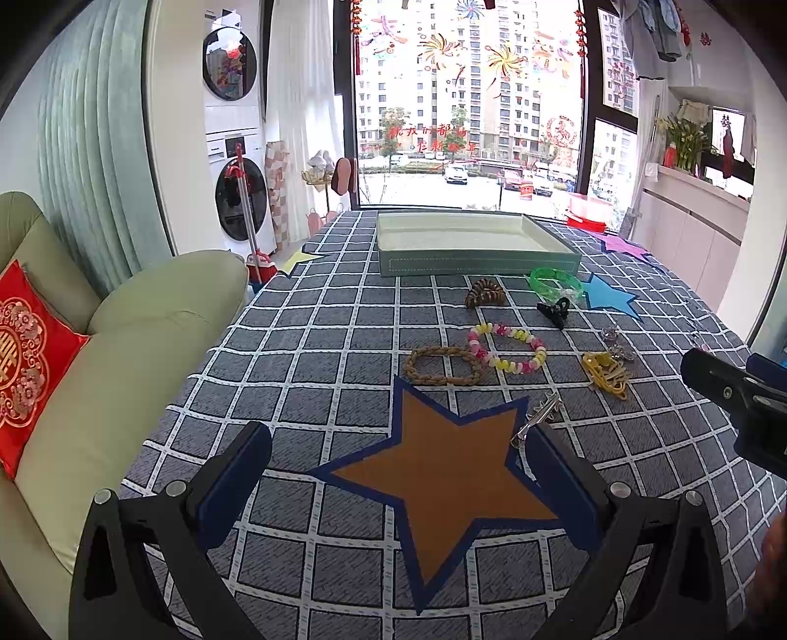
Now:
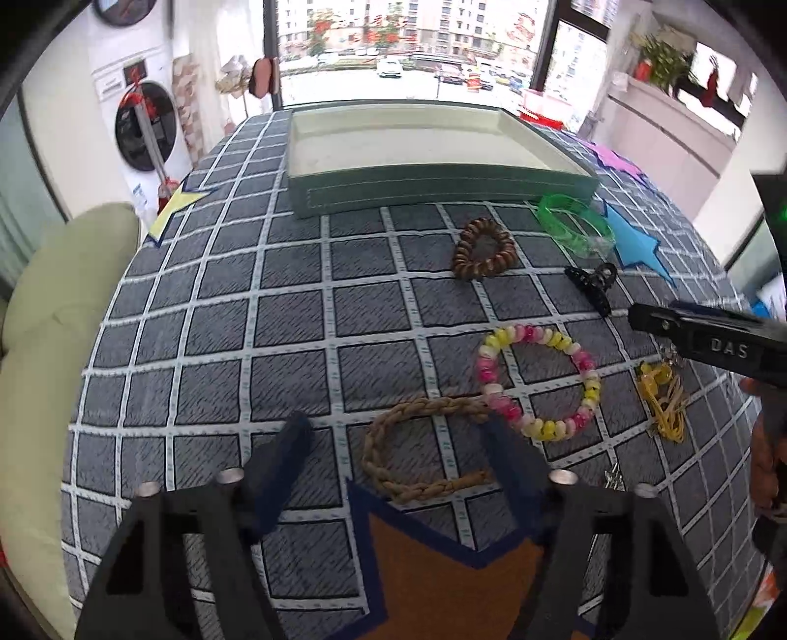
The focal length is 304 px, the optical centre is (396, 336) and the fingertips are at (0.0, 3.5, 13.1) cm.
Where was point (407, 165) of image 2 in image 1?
[450, 249]
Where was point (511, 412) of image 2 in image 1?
[483, 353]
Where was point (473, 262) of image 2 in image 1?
[474, 297]
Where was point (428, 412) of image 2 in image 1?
[440, 353]
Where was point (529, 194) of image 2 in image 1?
[527, 269]
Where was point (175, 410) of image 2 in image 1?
[303, 344]
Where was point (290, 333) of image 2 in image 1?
[375, 321]
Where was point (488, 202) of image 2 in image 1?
[497, 275]
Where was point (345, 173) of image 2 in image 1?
[413, 252]
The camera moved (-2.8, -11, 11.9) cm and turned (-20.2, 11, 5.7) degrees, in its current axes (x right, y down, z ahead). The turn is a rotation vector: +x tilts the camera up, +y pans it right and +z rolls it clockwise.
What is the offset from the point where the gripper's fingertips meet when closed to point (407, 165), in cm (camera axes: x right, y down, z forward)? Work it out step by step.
Match in image 1: (450, 249)
Lens distortion: too large to triangulate
Estimated depth ≈ 18.2 cm
Right of the camera ≈ 0.7 cm
Down from the camera ≈ -11.6 cm
From the fingertips = (right, down, depth) - fingertips = (0.7, -11.6, 18.2) - (0.0, 3.5, 13.1) = (0.7, -15.1, 5.1) cm
If I closed now, would that point be between the fingertips? no
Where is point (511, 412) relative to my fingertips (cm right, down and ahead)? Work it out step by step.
Match in image 1: (483, 353)
Lens distortion: small
Without the rotation = (483, 353) rotated by (20.2, -11, -5.7) degrees = (420, 238)
Parallax in y = 238 - 412 = -174 px
Pixels from centre = 238 - 336 = -98 px
Depth = (focal length · move down - pixels from centre · move ahead) / parallax = (304 · (-11) - (-98) · 11.9) / (-174) = (-3344 - (-1166.2)) / (-174) = -2177.8 / (-174) = 12.5 cm
Right of the camera ≈ 5.1 cm
Down from the camera ≈ 3.3 cm
From the fingertips = (right, down, depth) - fingertips = (5.1, 3.3, 12.5) - (0.0, 3.5, 13.1) = (5.1, -0.2, -0.6) cm
If I closed now, would that point be between the fingertips? no
